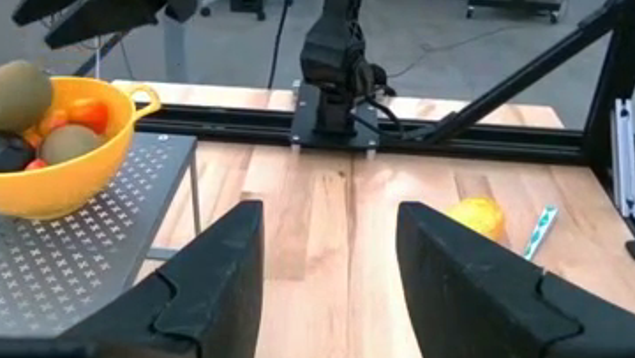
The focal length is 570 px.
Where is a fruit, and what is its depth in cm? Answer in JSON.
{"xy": [71, 141], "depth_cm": 43.4}
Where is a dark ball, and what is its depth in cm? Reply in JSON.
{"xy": [0, 152], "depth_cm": 41.5}
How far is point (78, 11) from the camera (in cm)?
40.8
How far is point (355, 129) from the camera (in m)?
0.833
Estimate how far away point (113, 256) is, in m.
0.408
